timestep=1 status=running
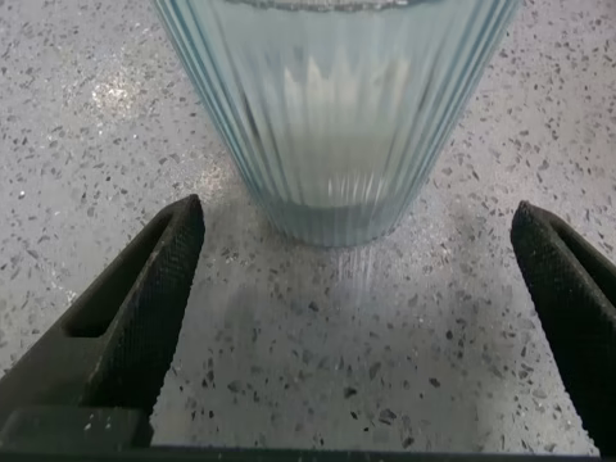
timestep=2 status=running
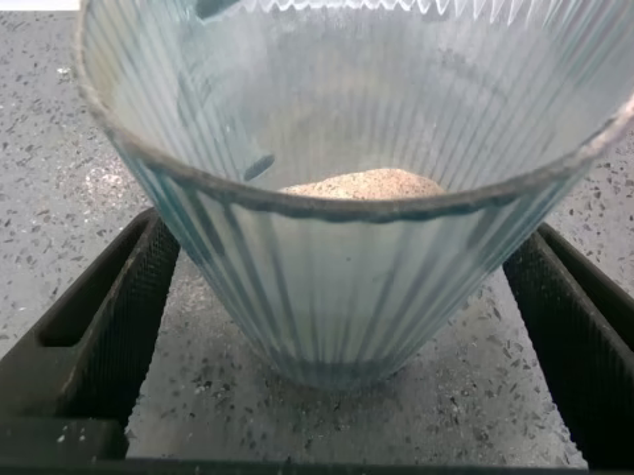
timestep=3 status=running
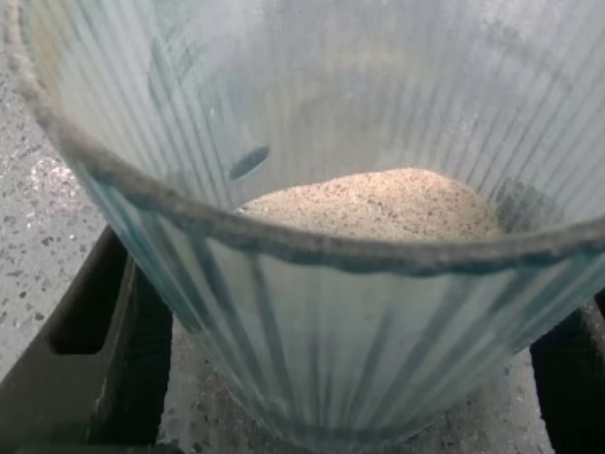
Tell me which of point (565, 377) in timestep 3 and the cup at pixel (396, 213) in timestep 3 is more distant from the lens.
The cup at pixel (396, 213) in timestep 3.
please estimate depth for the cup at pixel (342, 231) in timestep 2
0.045m.
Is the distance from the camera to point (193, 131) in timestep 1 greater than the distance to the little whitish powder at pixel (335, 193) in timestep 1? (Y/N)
Y.
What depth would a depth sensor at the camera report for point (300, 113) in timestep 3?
0.142m.
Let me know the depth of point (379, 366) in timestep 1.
0.139m.
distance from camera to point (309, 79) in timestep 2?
0.126m.
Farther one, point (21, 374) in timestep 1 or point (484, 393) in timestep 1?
Point (484, 393) in timestep 1.
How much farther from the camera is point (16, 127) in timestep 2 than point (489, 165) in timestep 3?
0.073m.
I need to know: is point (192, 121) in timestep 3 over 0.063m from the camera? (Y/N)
Y.
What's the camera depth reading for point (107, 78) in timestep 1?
0.202m.
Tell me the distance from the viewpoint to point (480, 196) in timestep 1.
0.164m.
